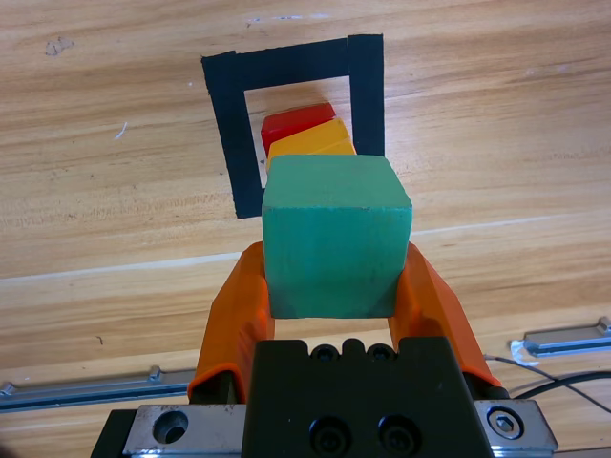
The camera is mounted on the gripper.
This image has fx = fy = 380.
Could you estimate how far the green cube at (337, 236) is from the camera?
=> Approx. 10.1cm
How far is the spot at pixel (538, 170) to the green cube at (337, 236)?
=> Approx. 21.4cm
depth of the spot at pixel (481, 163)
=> Approx. 24.6cm
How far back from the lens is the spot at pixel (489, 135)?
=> Approx. 23.7cm
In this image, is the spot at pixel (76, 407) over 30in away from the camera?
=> No
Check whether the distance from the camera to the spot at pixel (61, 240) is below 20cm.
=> No
